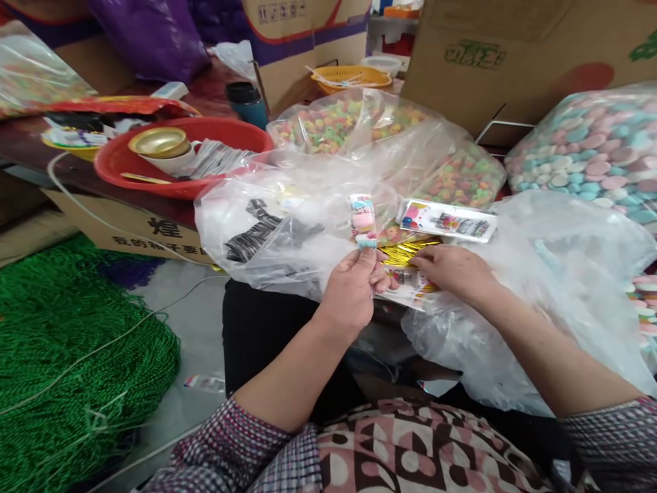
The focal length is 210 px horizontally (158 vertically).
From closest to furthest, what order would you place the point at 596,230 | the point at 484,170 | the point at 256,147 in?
the point at 596,230 → the point at 484,170 → the point at 256,147

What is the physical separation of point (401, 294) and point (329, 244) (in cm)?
14.9

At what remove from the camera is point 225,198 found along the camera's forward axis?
0.311 m

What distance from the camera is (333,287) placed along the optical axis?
22.8cm

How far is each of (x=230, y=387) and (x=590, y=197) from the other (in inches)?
25.84

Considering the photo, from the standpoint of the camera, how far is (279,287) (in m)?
0.275

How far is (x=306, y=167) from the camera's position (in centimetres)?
36.8

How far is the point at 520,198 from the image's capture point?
300 millimetres

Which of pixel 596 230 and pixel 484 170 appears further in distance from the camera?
pixel 484 170

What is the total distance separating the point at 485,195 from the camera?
0.366 meters

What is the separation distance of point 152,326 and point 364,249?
1094 millimetres

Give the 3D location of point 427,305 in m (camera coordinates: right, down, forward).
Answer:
(0.145, 0.114, 0.296)

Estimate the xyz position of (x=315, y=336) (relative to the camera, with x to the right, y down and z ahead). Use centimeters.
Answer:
(-1.1, 12.0, 21.7)

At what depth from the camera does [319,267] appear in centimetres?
29.5

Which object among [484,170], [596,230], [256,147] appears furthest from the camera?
[256,147]

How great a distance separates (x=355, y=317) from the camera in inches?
8.67

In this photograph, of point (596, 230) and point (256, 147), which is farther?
point (256, 147)

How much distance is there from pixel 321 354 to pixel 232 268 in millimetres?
188

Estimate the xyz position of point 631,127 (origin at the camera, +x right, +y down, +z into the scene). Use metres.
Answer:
(0.437, -0.227, 0.256)

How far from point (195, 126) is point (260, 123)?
138 mm

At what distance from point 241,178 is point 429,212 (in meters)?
0.302

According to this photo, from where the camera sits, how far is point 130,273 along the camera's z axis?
1.091 m
